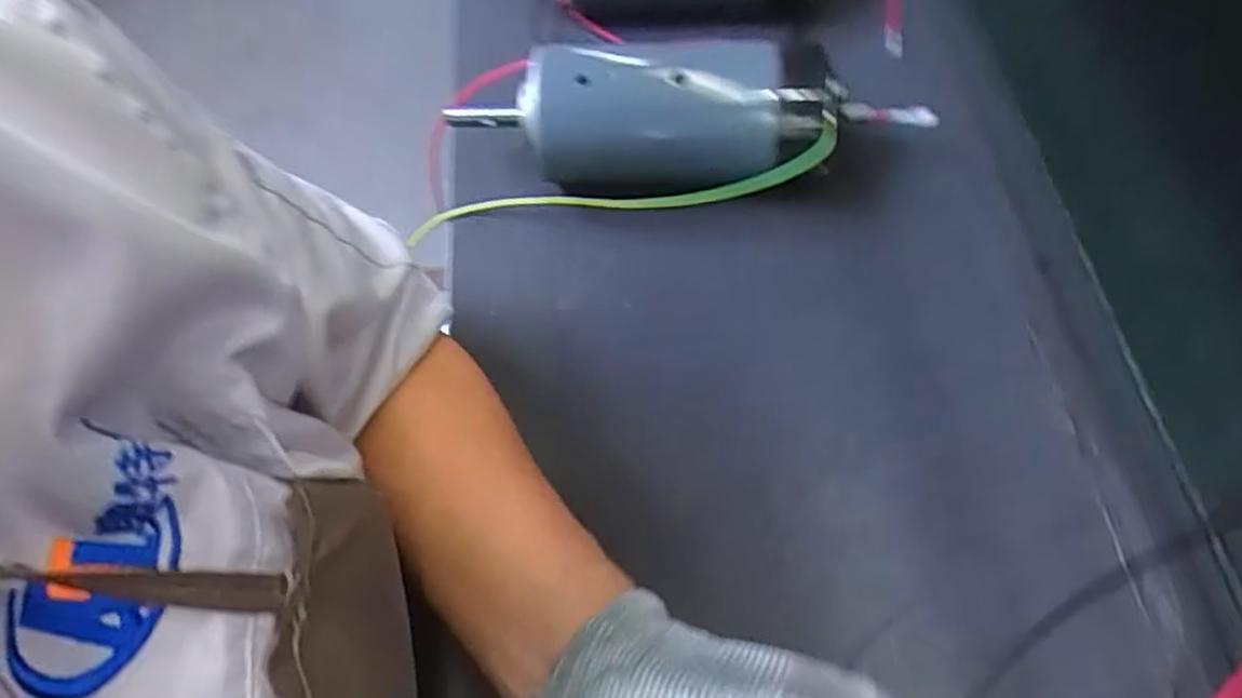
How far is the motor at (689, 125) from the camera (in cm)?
39.5
